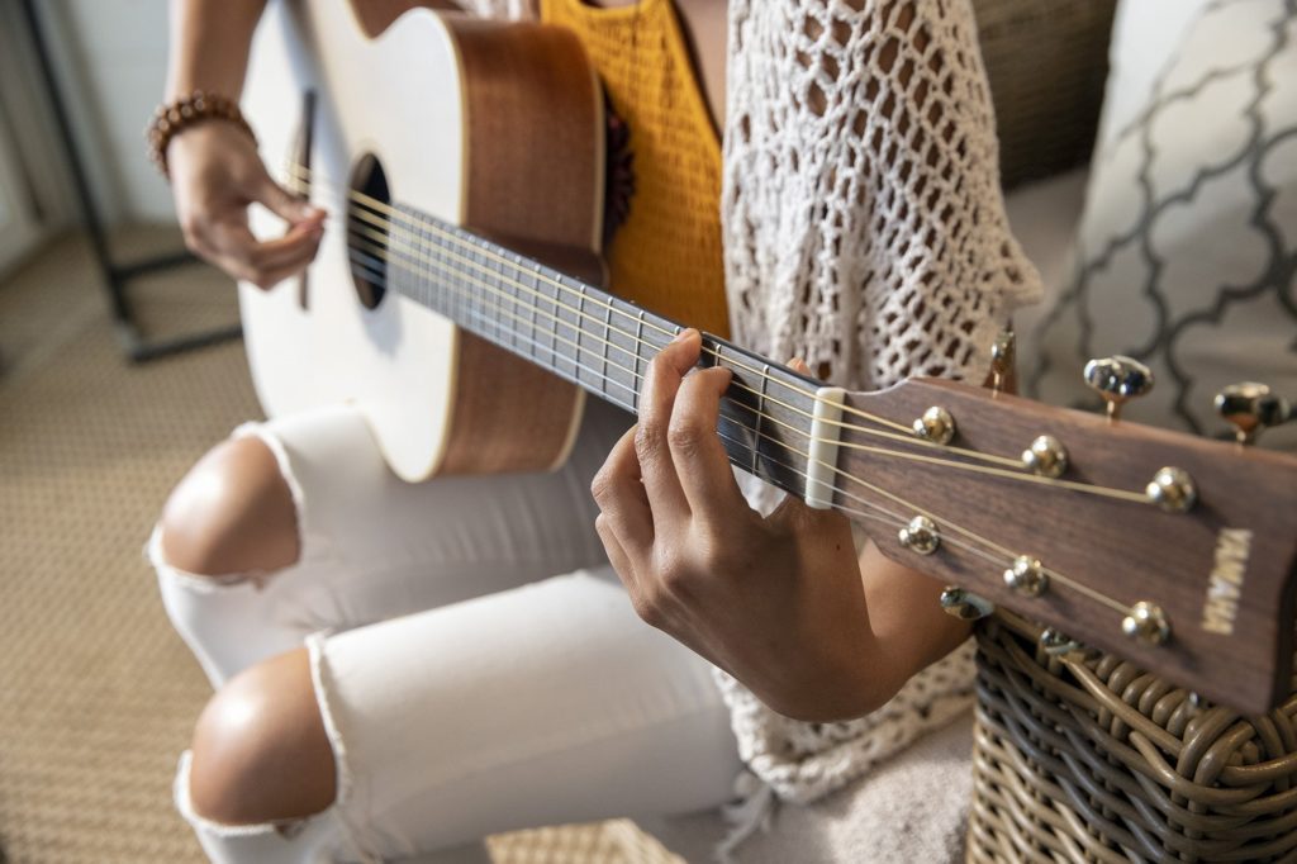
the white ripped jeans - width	0.396 metres
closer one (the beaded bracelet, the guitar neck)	the guitar neck
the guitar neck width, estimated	0.054 metres
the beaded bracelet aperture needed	0.077 metres
